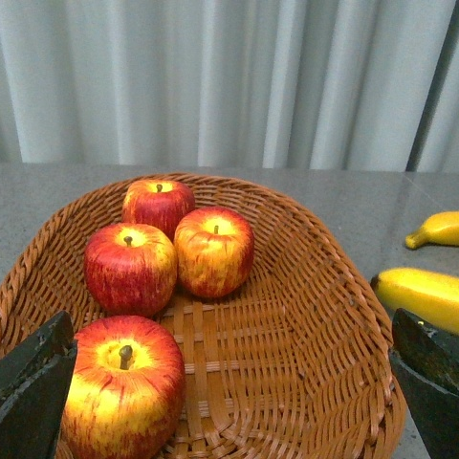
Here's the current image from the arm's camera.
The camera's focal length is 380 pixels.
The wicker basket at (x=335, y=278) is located 0.19 m from the end effector's fingertips.
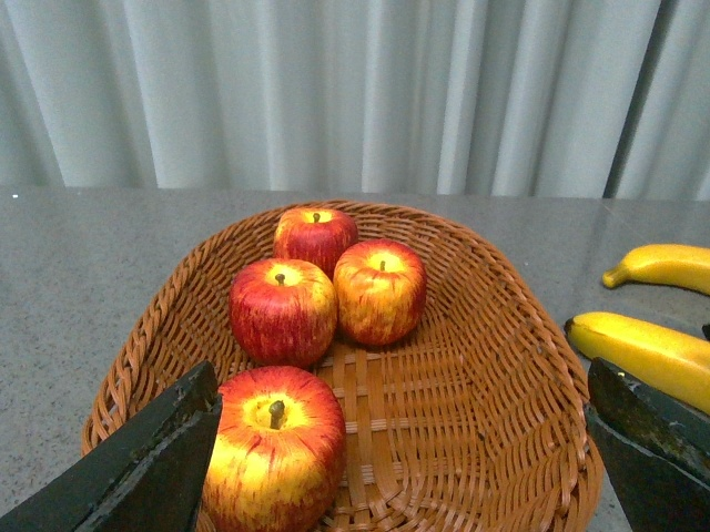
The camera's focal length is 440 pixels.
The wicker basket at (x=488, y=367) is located 0.20 m from the end effector's fingertips.
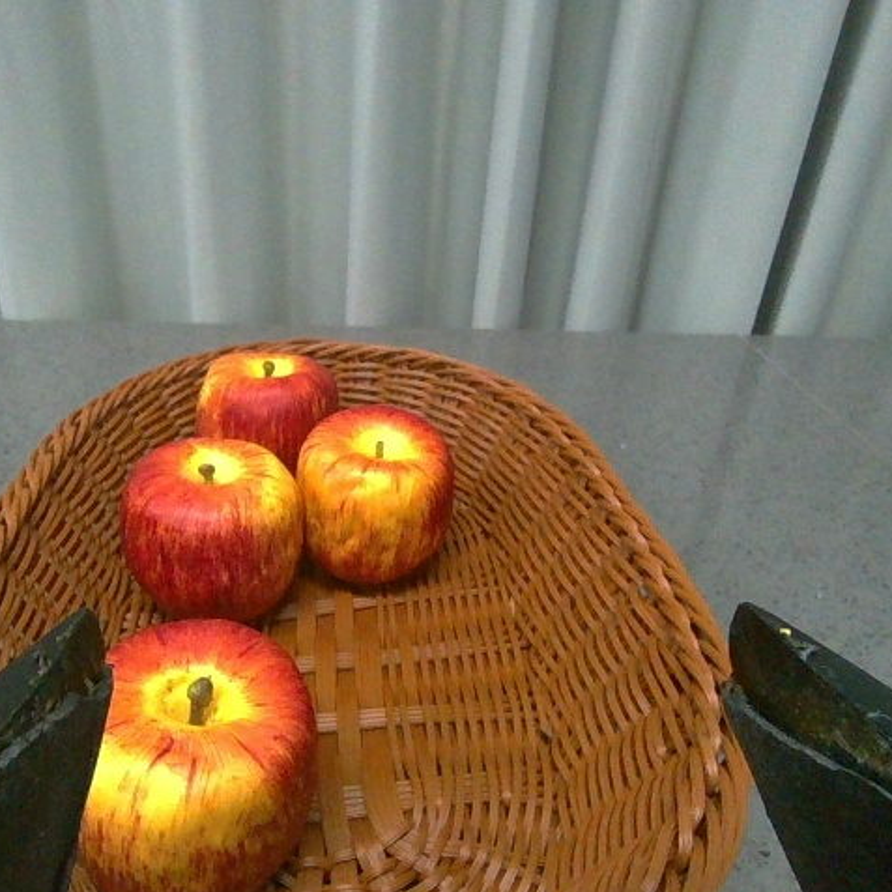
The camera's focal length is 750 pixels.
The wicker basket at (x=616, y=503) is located 0.20 m from the end effector's fingertips.
